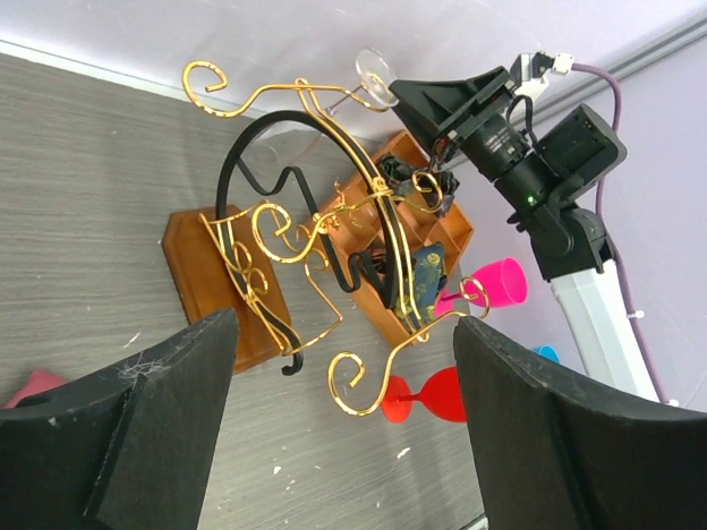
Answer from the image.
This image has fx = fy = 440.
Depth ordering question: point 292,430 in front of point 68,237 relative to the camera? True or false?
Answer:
False
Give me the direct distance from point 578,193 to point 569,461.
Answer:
43.8 centimeters
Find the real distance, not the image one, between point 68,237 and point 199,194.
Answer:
17.1 centimeters
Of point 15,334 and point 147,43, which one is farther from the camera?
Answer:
Point 147,43
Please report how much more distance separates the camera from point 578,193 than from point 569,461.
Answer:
37.9 centimeters
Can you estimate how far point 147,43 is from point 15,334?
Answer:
37.1 centimeters
